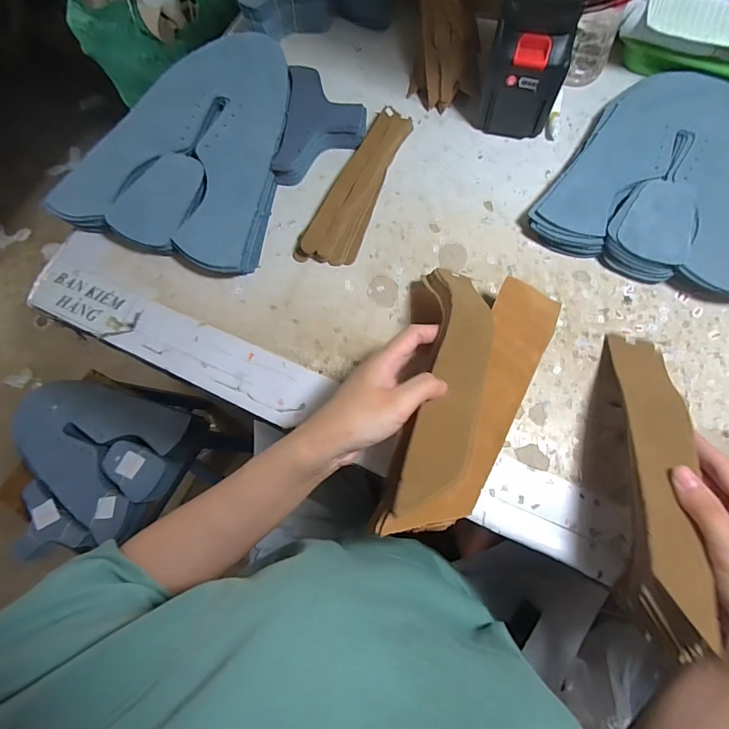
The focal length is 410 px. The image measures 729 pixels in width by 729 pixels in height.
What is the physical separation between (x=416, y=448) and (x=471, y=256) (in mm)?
229

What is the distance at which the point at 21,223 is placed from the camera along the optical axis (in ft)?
5.131

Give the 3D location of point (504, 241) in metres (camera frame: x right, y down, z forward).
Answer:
(0.146, -0.129, 0.419)

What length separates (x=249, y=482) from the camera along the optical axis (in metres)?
0.289

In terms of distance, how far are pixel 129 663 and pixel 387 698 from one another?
0.363ft

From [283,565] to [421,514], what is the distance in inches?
4.28

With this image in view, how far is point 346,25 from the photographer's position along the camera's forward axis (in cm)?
51.8

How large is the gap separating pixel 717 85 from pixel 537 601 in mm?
608

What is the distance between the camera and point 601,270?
403 millimetres

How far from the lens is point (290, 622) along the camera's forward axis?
0.207 m

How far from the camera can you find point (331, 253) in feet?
1.369

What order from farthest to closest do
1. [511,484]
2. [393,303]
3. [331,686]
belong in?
[393,303] → [511,484] → [331,686]

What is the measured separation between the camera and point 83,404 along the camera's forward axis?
0.733m

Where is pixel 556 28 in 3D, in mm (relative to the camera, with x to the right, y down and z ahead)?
(173, -302, 356)

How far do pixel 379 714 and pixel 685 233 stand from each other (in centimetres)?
44.9

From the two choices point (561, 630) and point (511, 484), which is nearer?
point (511, 484)

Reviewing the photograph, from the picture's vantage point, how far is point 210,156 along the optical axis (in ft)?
1.443

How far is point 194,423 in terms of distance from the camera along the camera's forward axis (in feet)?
2.341

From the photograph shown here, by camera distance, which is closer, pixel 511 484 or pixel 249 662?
pixel 249 662

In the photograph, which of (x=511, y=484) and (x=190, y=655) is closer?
(x=190, y=655)

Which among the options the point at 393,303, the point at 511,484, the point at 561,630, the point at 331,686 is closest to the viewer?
the point at 331,686

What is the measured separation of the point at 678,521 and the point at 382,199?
1.250 ft

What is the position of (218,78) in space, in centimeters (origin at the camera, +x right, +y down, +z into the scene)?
(-16.6, -32.9, 47.1)
